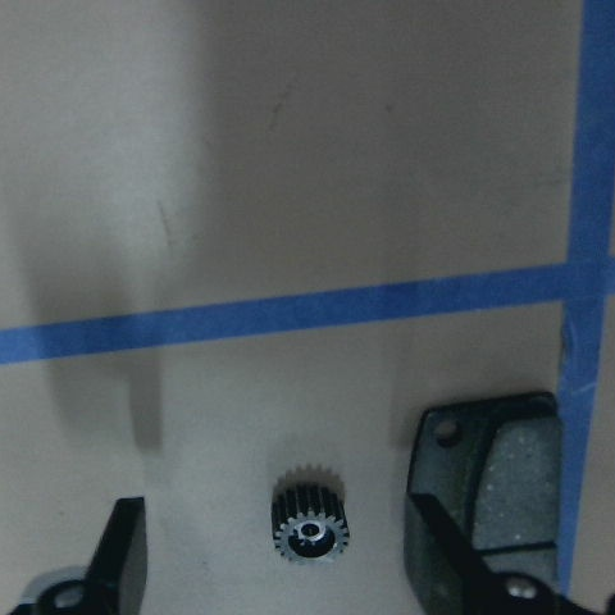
| the gear width, estimated | 2.0 cm |
| measured depth of the gear | 17.2 cm |
